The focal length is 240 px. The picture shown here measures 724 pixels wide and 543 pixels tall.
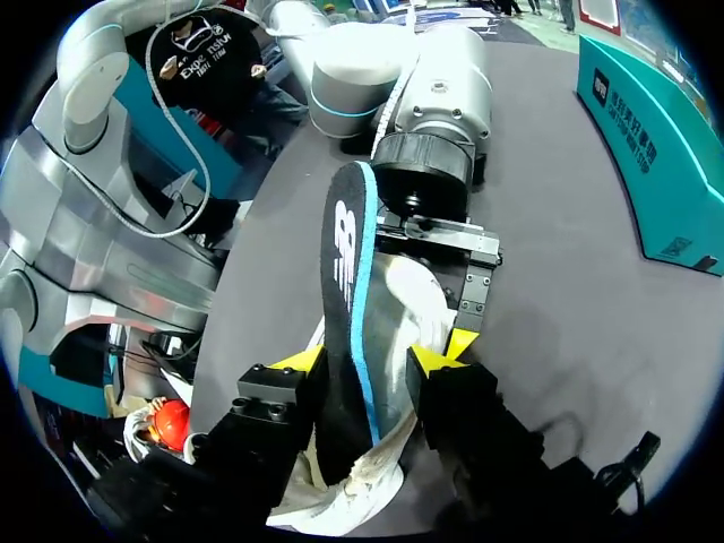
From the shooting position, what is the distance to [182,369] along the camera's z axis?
56.0 cm

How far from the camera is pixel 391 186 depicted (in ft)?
0.472

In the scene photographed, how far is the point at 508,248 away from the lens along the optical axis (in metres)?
0.211

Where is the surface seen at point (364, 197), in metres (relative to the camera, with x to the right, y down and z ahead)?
(-0.001, -0.024, 0.091)

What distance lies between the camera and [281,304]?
0.290m

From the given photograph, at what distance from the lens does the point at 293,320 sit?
0.894ft

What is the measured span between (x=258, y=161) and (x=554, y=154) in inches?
104.12

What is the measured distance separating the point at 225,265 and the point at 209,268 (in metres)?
0.372

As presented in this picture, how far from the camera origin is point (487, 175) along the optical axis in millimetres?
253

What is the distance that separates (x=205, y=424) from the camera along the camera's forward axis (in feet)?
0.844

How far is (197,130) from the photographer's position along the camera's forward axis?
5.809 ft

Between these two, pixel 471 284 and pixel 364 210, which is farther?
pixel 471 284

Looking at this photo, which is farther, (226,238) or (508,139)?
(226,238)

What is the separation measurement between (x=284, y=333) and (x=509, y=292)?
25.2 cm

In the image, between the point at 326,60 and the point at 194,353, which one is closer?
the point at 326,60

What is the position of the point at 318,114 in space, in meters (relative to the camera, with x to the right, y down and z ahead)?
(-0.066, -0.197, 0.278)

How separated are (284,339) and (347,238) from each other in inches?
8.38

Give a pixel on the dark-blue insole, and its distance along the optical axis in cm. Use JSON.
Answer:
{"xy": [338, 260], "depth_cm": 11.6}
